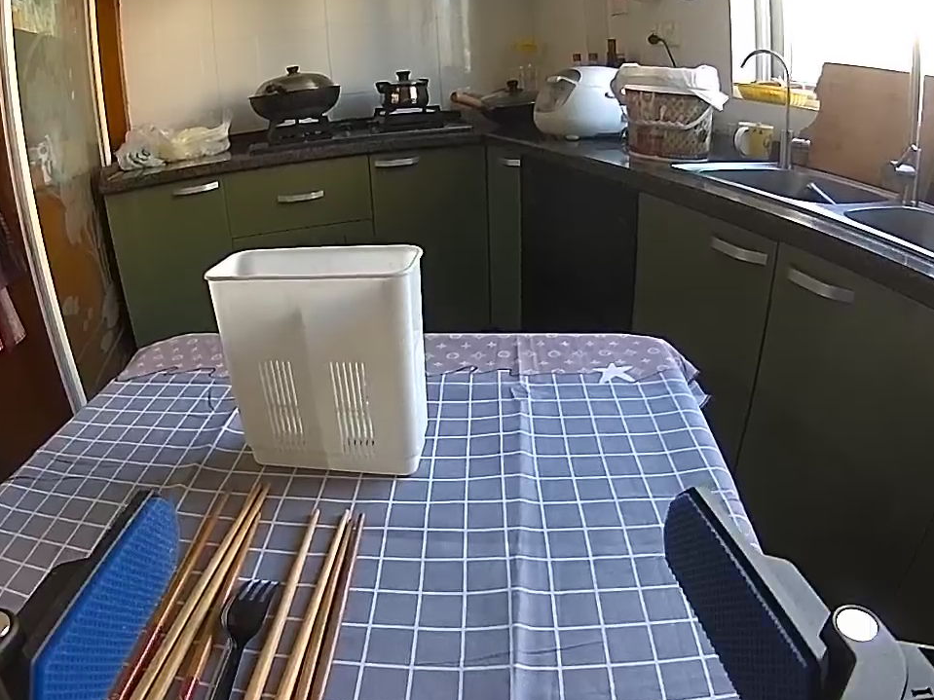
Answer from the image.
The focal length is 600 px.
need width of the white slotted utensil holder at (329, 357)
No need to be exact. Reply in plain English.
About 15 cm, judging by the image.

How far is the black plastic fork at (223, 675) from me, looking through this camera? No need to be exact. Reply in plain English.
28 cm from the camera.

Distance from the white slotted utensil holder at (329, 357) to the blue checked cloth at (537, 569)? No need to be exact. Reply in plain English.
I'd say 19 cm.

